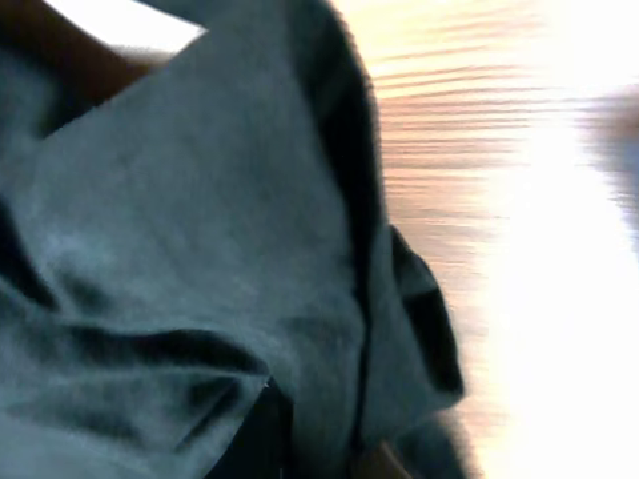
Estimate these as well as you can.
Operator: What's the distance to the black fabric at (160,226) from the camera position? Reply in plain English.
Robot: Its depth is about 5 inches.
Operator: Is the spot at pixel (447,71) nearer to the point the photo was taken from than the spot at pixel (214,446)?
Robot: Yes.
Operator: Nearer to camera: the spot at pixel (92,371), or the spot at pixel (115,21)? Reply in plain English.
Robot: Should be the spot at pixel (115,21).
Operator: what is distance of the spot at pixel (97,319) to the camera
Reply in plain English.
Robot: 6 inches.
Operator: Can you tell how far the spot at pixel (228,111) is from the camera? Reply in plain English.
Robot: About 4 inches from the camera.
